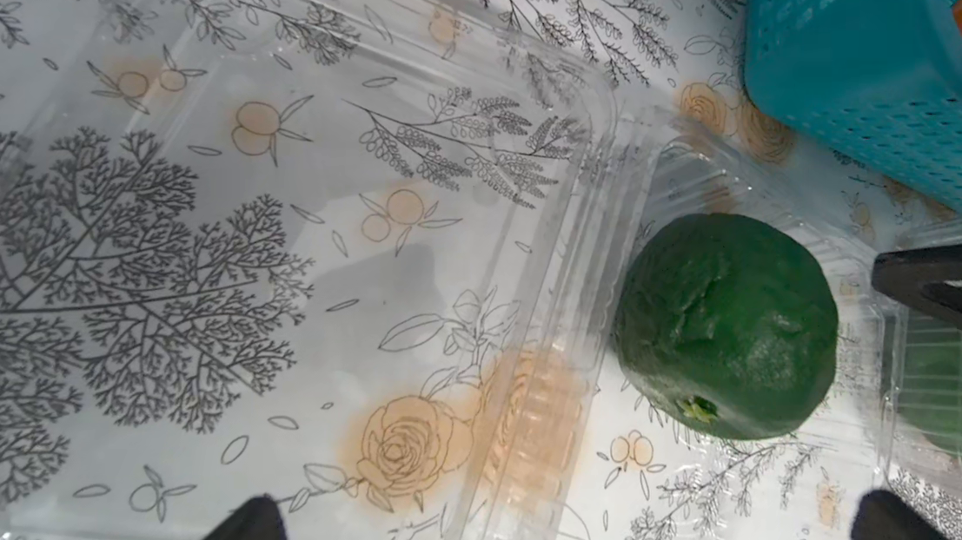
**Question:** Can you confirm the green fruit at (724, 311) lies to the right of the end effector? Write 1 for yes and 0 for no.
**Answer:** 1

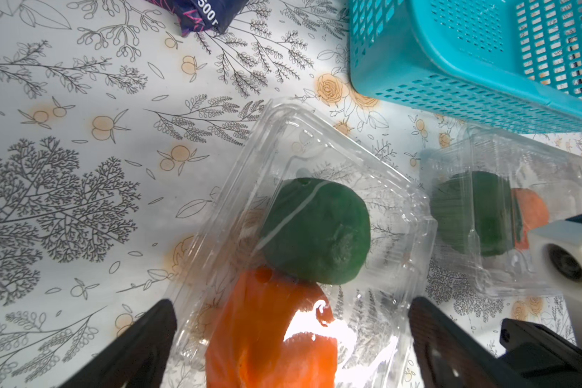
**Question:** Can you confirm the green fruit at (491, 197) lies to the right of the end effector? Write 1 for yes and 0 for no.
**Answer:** 1

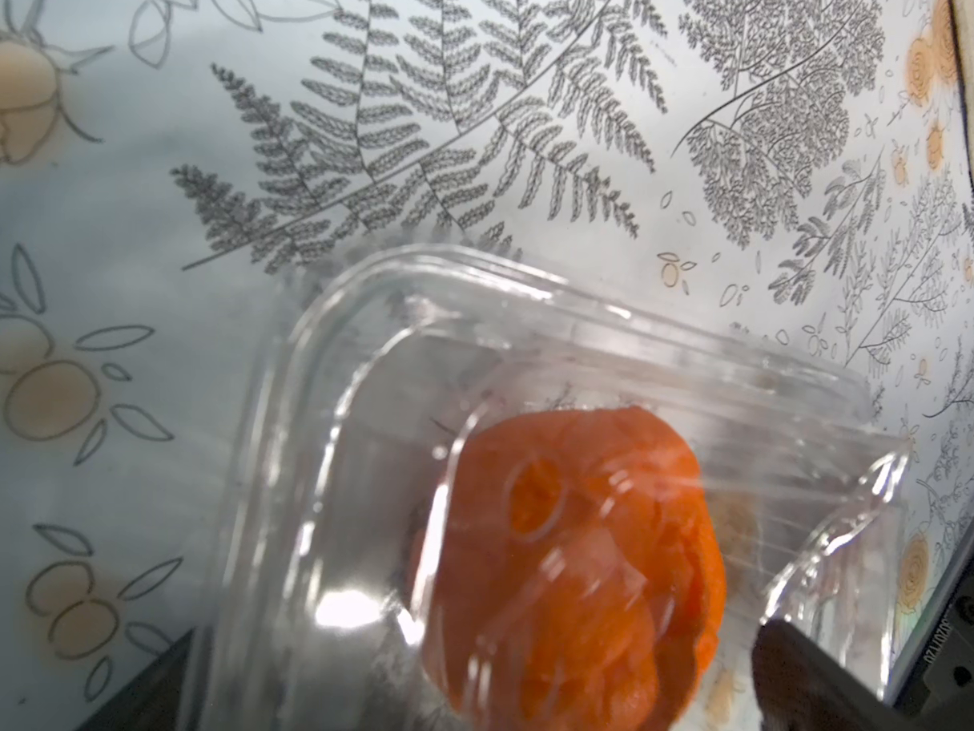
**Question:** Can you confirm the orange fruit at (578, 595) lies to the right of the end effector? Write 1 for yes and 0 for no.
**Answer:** 1

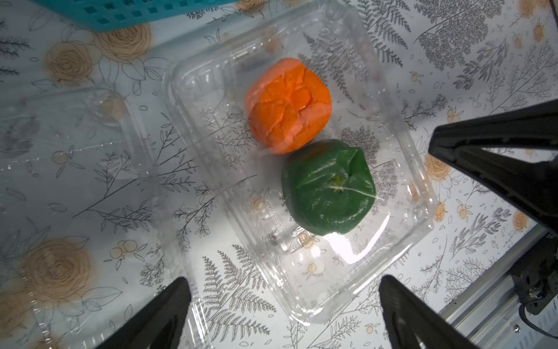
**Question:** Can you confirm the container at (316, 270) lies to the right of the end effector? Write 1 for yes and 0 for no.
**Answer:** 1

